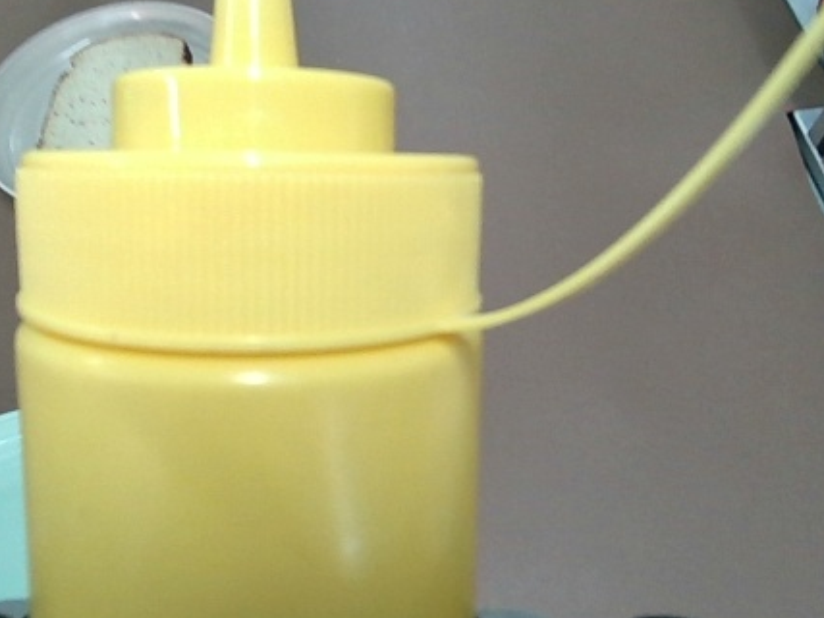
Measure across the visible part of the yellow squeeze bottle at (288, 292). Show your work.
Real size ~ 5.5 cm
Endpoints: (20, 292), (477, 292)
Apparent size = 477 - 20 = 457 px
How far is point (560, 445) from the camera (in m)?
0.391
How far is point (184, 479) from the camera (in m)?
0.079
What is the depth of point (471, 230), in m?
0.092
